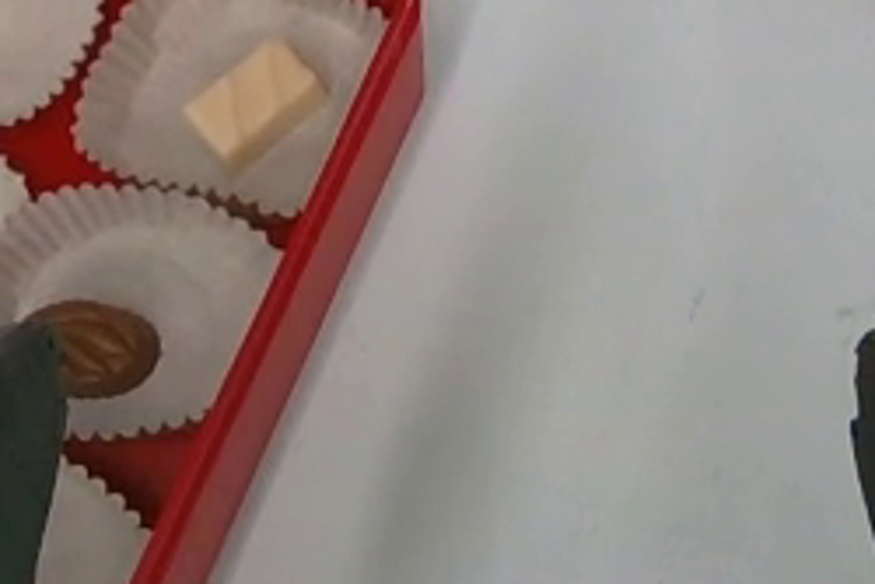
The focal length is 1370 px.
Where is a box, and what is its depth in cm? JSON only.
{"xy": [348, 194], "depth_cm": 32.9}
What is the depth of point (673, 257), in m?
0.367
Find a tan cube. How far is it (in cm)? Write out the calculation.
Pixel: (257, 99)
Endpoints: (208, 143), (302, 65)
Size in pixels = √((302 - 208)² + (143 - 65)²) = 122 px
Real size ≈ 3.2 cm
Distance = focal length × real size / size in pixels = 1370 × 3.2 / 122 = 35.9 cm
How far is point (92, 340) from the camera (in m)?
0.343
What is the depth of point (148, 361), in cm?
34.8
